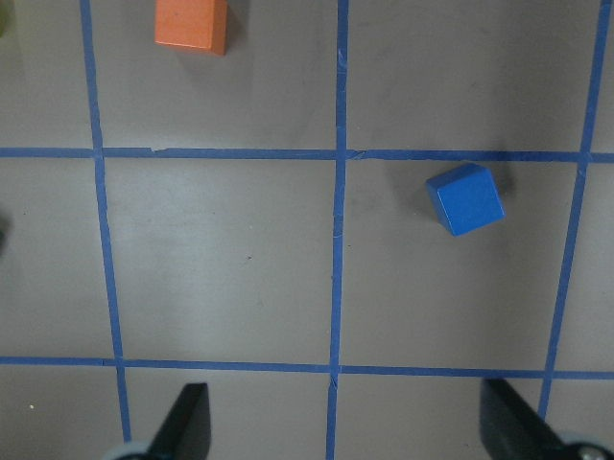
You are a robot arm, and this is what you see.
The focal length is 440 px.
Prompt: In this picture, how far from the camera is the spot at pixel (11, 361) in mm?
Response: Estimated at 514 mm.

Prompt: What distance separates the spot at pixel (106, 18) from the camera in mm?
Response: Close to 419 mm.

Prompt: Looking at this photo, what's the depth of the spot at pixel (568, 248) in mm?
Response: That's 457 mm.

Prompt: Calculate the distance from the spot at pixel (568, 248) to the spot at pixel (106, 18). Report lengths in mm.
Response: The distance is about 512 mm.

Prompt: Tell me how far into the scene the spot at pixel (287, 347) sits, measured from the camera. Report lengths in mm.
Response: The spot at pixel (287, 347) sits about 497 mm away.

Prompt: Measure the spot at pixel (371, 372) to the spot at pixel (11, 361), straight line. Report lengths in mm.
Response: Estimated: 419 mm.

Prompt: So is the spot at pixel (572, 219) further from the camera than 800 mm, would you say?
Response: No

